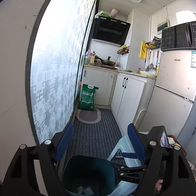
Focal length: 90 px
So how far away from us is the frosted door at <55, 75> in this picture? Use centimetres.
36.9
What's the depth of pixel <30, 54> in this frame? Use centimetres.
14.7
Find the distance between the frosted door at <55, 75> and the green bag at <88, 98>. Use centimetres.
114.8
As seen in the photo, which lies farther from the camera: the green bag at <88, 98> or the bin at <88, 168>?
green bag
